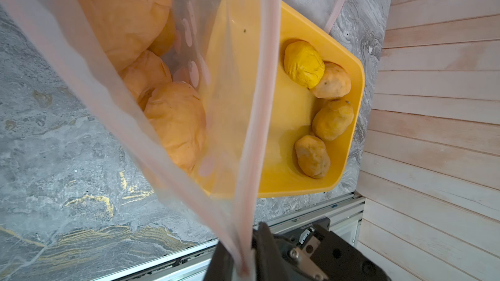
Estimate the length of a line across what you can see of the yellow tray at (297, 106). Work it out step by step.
Actual size ~ 25.5 cm
Opposite edges: (304, 193), (324, 32)
Size in the image = sqrt((324 - 304)**2 + (193 - 32)**2) = 162 px
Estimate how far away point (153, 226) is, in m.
0.284
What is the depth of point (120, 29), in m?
0.160
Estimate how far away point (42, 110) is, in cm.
20.2
